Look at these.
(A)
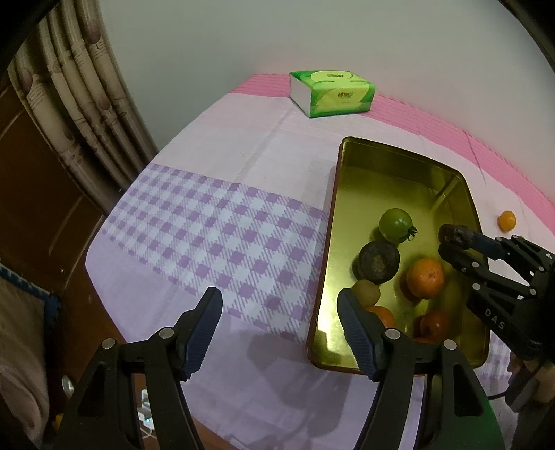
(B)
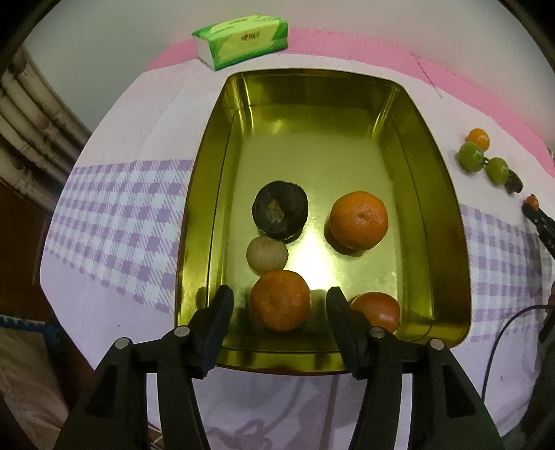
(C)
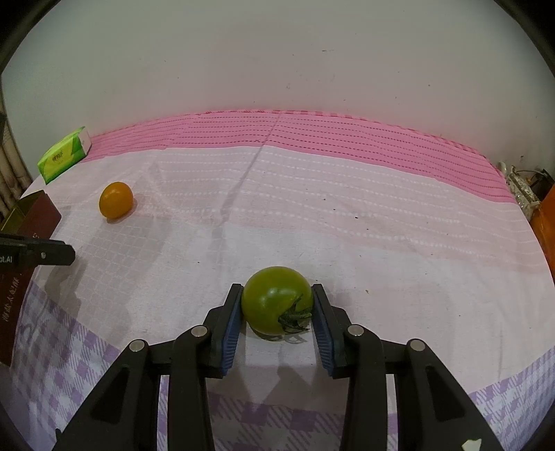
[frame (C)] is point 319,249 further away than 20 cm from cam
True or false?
false

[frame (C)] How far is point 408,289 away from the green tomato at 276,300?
9.6 cm

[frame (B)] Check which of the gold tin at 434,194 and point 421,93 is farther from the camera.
point 421,93

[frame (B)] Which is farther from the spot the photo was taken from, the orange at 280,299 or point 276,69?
point 276,69

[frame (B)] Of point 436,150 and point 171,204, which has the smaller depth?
point 436,150

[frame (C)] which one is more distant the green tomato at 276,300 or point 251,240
point 251,240

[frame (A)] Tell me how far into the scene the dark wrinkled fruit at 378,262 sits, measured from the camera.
17.0 cm

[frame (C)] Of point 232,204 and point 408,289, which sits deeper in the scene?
point 232,204

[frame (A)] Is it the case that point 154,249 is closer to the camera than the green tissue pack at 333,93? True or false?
true

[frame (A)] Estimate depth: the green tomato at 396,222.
18.3 cm

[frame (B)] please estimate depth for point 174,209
16.9 cm

